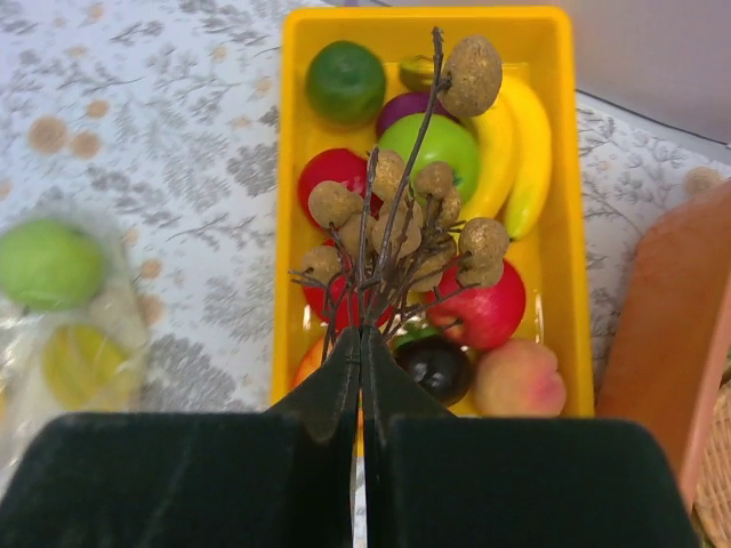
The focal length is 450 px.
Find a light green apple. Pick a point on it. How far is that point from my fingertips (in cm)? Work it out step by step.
Where the fingertips would meet: pixel (361, 336), depth ≈ 14.9 cm
Light green apple: pixel (51, 262), depth ≈ 34.9 cm
Forward = object depth - fingertip depth = 34.9 - 14.9 = 20.0 cm
Right of the fingertips ≈ -24.5 cm
Down from the fingertips ≈ -3.2 cm
Total distance = √(forward² + right² + down²) = √(20.0² + (-24.5)² + (-3.2)²) = 31.8 cm
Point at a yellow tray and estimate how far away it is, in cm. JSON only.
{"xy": [531, 37], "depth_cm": 39.5}
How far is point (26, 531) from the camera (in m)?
0.03
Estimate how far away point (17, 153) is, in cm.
43.7
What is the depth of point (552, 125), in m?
0.38
